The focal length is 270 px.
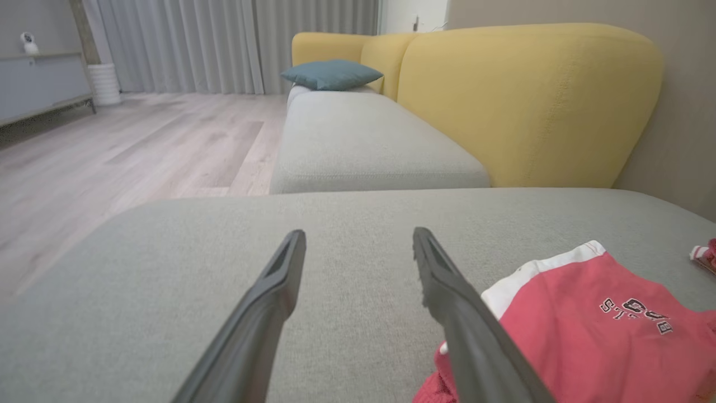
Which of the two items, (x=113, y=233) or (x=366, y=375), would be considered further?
(x=113, y=233)

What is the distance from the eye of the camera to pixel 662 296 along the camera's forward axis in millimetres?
272

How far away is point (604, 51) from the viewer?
0.53m

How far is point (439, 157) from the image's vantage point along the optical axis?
711 millimetres

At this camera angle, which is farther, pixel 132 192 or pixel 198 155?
pixel 198 155

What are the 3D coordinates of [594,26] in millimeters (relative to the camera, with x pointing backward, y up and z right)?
(-553, 402, 508)

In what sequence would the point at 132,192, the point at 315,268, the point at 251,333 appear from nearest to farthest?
the point at 251,333 → the point at 315,268 → the point at 132,192

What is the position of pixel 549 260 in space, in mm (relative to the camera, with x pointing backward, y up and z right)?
(-302, -53, 214)

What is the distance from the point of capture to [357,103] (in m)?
1.22

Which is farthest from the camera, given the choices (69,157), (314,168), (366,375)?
(69,157)

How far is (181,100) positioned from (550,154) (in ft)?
11.29

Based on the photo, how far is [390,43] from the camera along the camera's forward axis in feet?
5.60

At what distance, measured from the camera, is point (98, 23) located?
8.877 ft

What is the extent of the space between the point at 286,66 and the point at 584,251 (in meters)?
3.71

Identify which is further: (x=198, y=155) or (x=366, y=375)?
(x=198, y=155)

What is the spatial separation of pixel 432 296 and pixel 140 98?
3919 millimetres

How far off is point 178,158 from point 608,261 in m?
1.83

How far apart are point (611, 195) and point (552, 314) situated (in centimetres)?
52.0

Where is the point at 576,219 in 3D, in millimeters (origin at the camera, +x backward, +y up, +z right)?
(-416, -9, 340)

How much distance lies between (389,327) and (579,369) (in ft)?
0.45

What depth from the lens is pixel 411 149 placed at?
727mm

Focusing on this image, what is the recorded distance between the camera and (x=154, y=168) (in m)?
1.39

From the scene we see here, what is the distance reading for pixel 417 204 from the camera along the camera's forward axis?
1.438 feet
